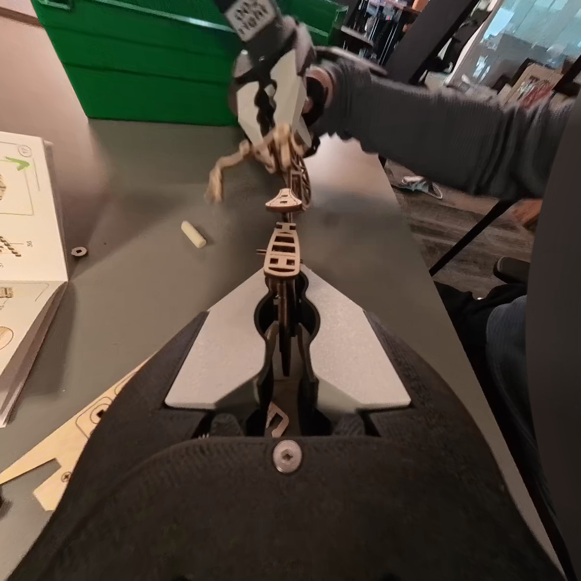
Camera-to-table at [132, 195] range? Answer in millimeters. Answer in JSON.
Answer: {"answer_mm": 231}
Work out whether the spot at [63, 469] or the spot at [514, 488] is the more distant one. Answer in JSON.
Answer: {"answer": "spot at [514, 488]"}
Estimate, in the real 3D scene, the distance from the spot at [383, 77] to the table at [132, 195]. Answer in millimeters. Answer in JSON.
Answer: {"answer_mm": 824}
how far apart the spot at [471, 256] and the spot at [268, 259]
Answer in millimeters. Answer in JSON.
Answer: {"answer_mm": 1919}
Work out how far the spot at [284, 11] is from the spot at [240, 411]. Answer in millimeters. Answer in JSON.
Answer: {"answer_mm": 1255}
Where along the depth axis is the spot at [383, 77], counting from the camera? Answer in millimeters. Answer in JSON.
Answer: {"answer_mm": 706}
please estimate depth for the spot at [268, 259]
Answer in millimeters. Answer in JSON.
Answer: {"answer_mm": 96}
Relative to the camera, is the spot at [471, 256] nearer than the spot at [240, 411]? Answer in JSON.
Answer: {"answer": false}
